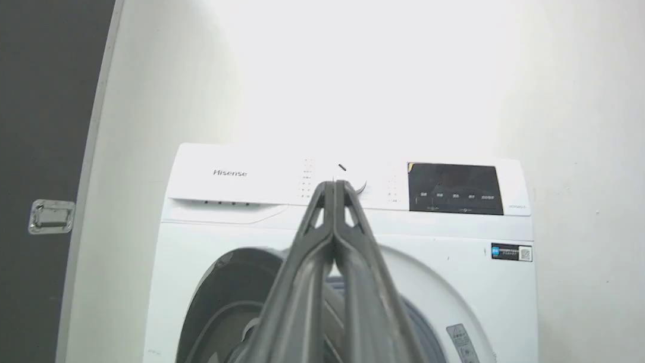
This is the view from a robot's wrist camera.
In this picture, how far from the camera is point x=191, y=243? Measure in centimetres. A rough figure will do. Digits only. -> 46
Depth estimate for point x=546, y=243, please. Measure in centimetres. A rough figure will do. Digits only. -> 93
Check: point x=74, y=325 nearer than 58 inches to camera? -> yes
